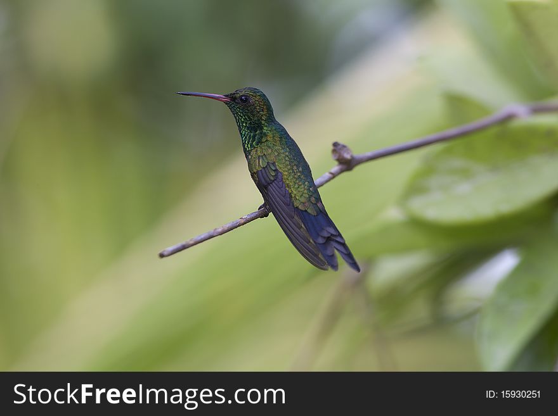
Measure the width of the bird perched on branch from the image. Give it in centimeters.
1.9 cm
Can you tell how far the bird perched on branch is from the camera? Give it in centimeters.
It's 31.9 cm away.
